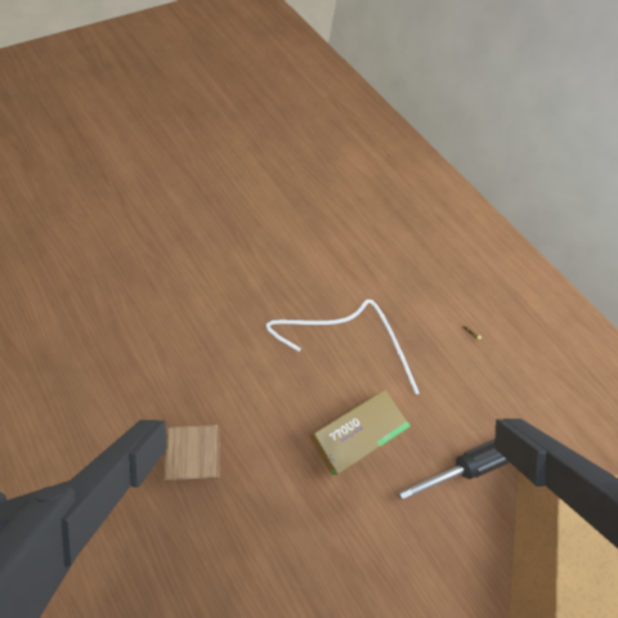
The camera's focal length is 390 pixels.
Distance-wise, which is closer to the fingertips: the block at [192, 452] or the screwdriver? Return JSON. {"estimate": "block"}
Say how the jaws should travel, in their own frame, to arrive at the box at [571, 565]. Report lengths in centimetres. Round it. Return JSON. Positive means right and down and forward. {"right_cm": 19, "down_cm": 17, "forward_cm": 15}
What is the forward (approach-axis) distance from the jaw tips to the box at [359, 433] (centimetres)? Round it. Return JSON. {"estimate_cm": 21}
hmm, the spot at pixel [505, 259]... left of my hand or right? Return JSON. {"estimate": "right"}
Teleop check — nudging the hand 20 centimetres forward, would it still be short of the spot at pixel [505, 259]? Return JSON. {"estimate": true}
